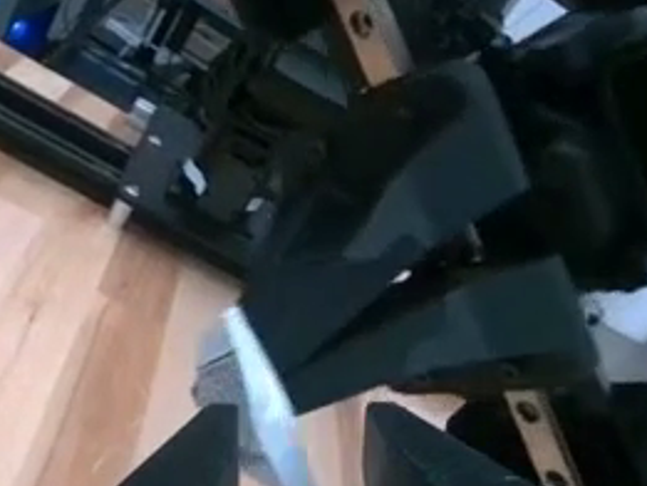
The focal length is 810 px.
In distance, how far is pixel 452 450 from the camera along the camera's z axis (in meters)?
0.090

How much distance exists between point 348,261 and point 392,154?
0.023 metres

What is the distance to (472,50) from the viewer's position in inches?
7.06

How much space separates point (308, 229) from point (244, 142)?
0.360m

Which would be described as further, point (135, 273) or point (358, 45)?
point (135, 273)

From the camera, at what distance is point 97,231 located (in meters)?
0.484

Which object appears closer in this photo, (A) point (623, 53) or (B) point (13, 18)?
(A) point (623, 53)

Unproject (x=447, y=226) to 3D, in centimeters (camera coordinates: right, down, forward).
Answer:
(2.3, -0.3, 15.7)

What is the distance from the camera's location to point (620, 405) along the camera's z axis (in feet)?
0.601

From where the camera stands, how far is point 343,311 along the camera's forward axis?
0.149m

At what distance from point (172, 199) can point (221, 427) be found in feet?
1.434

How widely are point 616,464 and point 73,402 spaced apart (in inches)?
9.35

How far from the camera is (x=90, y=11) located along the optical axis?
2.634 meters

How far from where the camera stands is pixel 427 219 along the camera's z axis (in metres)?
0.156

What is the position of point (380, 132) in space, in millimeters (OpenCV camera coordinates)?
(11, -21, 161)

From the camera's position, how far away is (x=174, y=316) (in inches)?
17.83

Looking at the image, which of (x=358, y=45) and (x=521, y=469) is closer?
(x=358, y=45)
